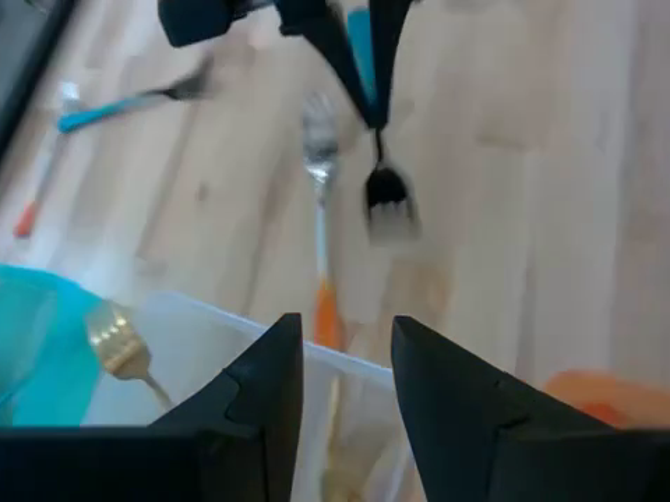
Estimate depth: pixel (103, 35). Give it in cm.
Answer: 50.6 cm
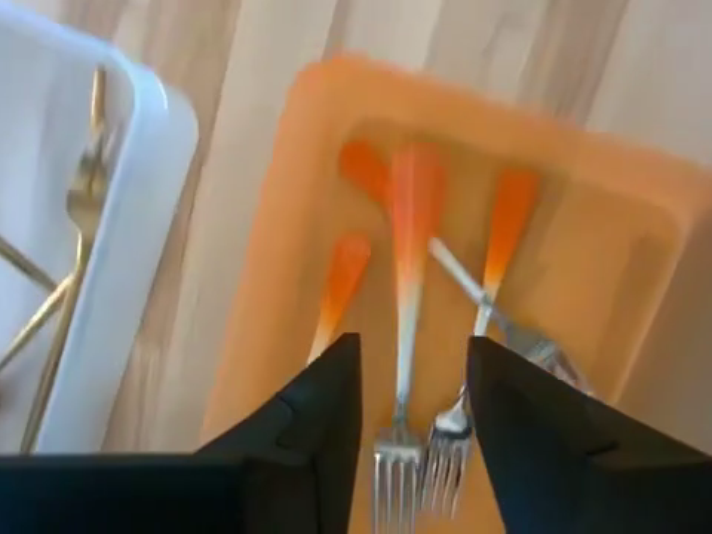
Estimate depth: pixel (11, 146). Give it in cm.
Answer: 24.9 cm
